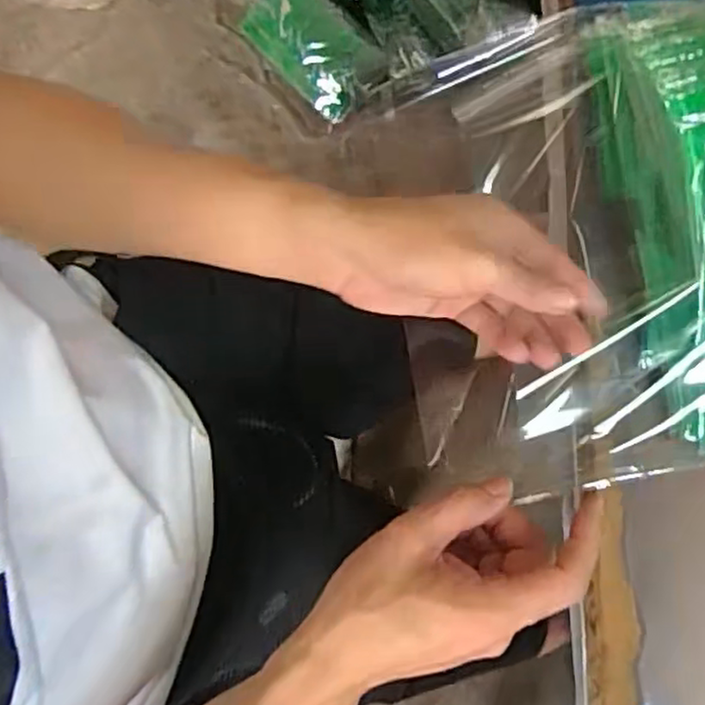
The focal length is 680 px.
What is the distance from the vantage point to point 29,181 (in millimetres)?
414

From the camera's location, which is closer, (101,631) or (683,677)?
(683,677)

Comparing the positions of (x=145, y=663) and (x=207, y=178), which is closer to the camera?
(x=207, y=178)

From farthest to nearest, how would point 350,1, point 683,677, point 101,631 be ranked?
point 350,1 > point 101,631 > point 683,677

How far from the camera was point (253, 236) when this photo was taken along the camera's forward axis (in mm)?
374

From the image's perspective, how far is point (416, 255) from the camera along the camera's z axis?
0.344 m

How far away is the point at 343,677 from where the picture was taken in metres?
0.320

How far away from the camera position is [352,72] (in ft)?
3.768

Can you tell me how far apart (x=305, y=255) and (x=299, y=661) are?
0.654 feet

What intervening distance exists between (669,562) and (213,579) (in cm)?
31.8

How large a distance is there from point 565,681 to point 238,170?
2.991 feet

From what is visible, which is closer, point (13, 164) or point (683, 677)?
point (683, 677)

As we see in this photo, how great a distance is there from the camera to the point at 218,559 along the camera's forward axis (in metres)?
0.523

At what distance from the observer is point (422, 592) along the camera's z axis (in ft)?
1.030

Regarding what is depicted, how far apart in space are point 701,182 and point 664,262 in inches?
2.06

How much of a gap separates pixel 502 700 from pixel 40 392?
87.4cm

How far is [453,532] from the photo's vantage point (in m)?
0.332

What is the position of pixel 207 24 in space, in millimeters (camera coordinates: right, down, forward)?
(-262, -606, 1291)

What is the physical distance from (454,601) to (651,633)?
14.6cm

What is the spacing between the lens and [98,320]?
1.644 ft

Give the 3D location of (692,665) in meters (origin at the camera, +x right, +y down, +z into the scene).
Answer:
(0.190, 0.174, 0.363)

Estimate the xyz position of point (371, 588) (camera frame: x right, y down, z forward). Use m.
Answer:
(0.010, 0.111, 0.324)

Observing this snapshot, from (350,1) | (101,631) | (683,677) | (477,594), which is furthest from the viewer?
(350,1)
